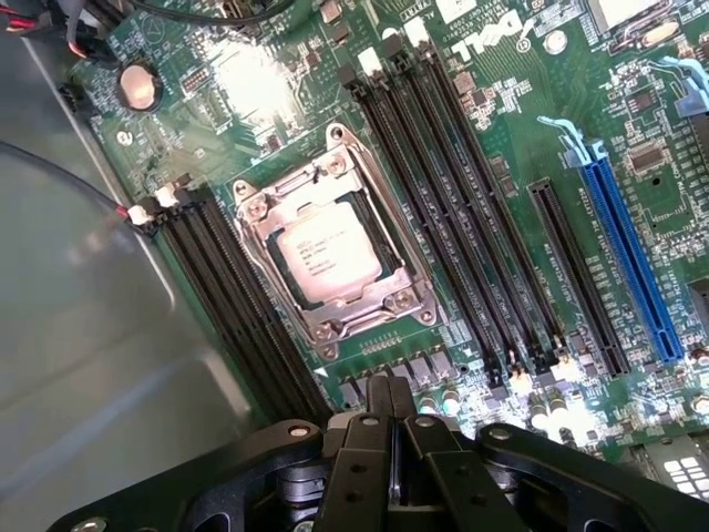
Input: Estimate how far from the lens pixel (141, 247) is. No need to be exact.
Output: 0.23 m
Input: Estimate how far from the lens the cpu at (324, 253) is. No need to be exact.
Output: 0.21 m
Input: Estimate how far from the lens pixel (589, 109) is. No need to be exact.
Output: 0.17 m
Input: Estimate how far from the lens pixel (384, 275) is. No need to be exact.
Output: 0.20 m
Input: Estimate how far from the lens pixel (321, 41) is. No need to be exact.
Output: 0.19 m
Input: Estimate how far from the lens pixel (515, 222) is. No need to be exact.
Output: 0.19 m
